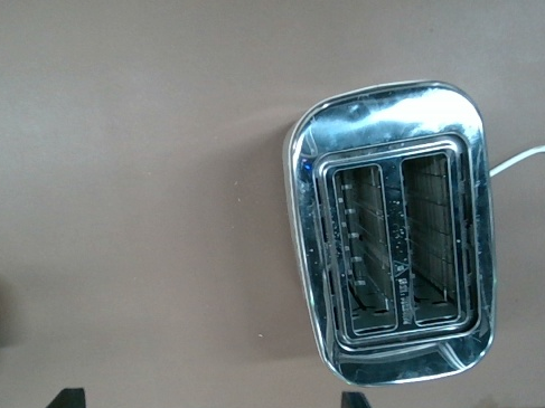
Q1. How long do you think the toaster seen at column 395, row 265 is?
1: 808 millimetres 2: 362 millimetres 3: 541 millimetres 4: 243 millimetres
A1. 4: 243 millimetres

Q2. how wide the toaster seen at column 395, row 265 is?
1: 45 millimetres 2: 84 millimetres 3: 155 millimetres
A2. 3: 155 millimetres

